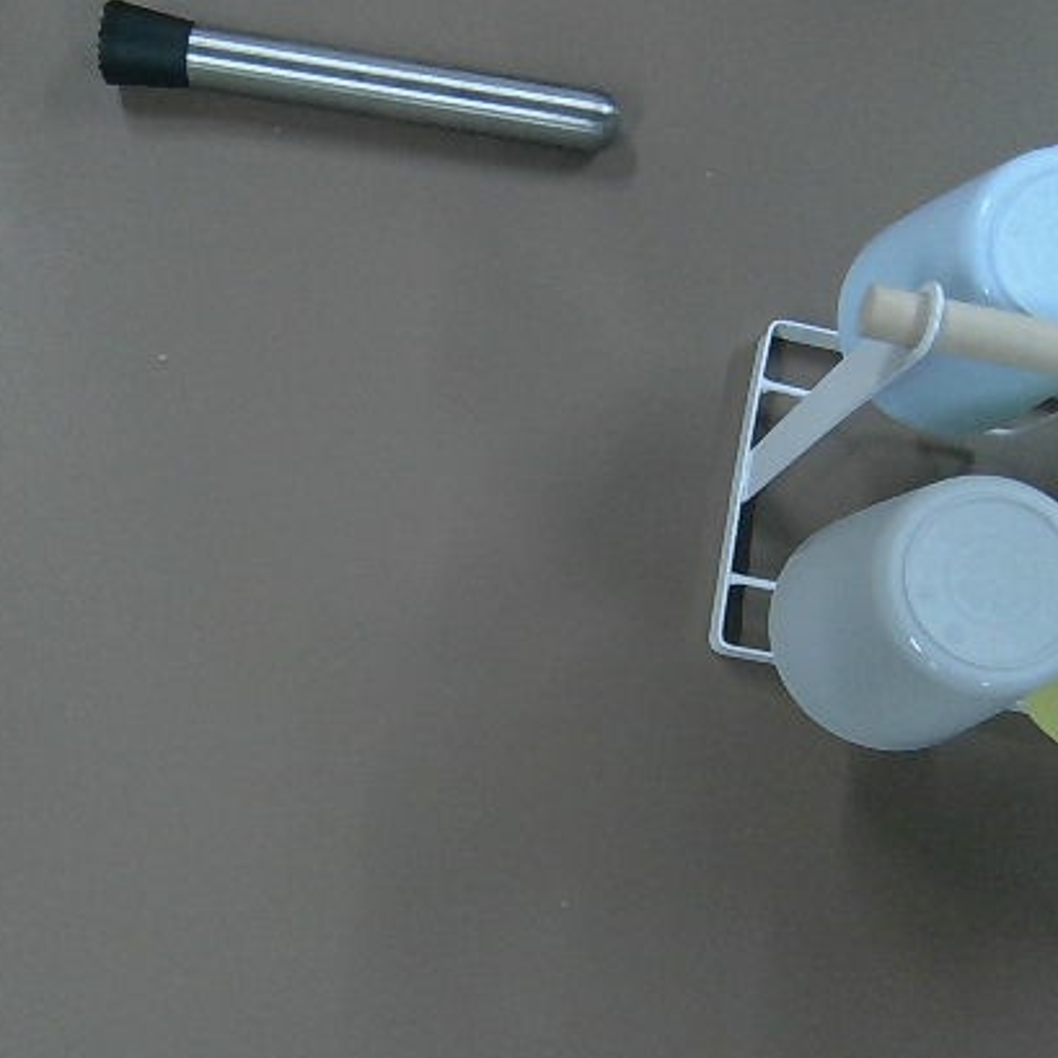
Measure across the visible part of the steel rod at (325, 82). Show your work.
Real size ~ 20.7 cm
Edge pixels: (99, 40), (615, 137)
Apparent size = sqrt((615 - 99)**2 + (137 - 40)**2) = 525 px
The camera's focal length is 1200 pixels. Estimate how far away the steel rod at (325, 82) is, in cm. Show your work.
Distance = focal length * real size / apparent size = 1200 * 20.7 / 525 = 47.3 cm
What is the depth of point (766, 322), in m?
0.478
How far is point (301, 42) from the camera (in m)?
0.480
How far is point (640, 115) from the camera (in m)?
0.492
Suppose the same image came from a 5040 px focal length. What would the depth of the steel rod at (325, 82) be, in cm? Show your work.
Distance = focal length * real size / apparent size = 5040 * 20.7 / 525 = 198.7 cm
